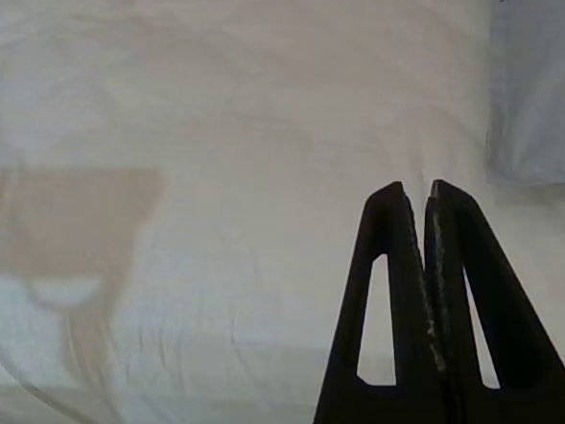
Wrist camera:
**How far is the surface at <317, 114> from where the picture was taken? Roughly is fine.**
50 centimeters.

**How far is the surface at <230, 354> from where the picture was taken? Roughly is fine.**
40 centimeters.

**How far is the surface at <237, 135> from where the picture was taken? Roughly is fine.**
49 centimeters.

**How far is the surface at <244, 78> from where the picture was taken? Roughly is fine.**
54 centimeters.

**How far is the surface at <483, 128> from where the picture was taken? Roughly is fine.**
47 centimeters.

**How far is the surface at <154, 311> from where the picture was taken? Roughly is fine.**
42 centimeters.

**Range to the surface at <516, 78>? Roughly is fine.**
41 centimeters.

